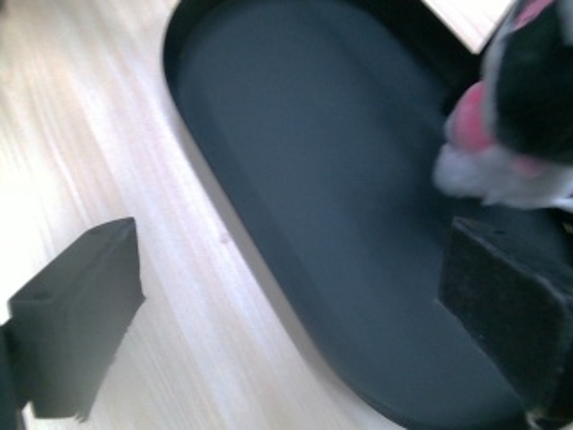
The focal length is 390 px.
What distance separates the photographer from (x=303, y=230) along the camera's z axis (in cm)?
21.7

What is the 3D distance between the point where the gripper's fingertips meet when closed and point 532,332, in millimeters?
61

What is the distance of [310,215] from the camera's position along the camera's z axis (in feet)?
0.718

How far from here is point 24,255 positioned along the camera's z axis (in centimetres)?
21.2

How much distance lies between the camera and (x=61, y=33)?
256mm

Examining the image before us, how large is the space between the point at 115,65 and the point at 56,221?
0.109 metres

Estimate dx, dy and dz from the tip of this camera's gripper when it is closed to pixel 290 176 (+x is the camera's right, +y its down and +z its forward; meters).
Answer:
(0.002, -0.029, 0.113)

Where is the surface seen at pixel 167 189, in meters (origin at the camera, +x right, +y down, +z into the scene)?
(-0.070, -0.015, 0.224)

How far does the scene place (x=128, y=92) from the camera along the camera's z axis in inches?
9.57

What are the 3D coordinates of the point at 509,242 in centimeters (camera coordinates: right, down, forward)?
(4.6, 0.6, 8.4)

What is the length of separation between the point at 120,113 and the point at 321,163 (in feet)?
0.426

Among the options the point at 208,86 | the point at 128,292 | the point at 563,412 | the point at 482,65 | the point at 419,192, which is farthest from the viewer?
the point at 208,86

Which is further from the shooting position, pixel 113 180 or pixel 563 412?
pixel 113 180

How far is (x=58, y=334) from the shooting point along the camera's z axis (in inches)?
2.42

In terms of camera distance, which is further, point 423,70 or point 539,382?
point 423,70

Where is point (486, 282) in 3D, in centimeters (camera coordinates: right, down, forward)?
(4.1, 1.4, 8.3)

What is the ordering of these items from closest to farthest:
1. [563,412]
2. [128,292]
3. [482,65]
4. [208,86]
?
[563,412] → [128,292] → [482,65] → [208,86]

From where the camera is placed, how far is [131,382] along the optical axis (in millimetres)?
194

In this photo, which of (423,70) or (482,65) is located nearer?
(482,65)

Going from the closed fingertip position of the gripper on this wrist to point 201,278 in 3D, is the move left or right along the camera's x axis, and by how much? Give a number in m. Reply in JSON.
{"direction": "left", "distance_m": 0.047}

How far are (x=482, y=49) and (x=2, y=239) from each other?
0.906 ft

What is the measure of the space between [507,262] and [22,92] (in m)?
0.287

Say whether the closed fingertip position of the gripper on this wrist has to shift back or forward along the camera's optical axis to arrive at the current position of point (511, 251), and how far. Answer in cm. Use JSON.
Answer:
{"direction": "back", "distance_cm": 3.3}

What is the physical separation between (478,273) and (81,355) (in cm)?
8.1

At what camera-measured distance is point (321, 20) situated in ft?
0.847

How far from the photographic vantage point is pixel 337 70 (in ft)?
0.809

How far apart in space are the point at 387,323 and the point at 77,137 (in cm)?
21.2
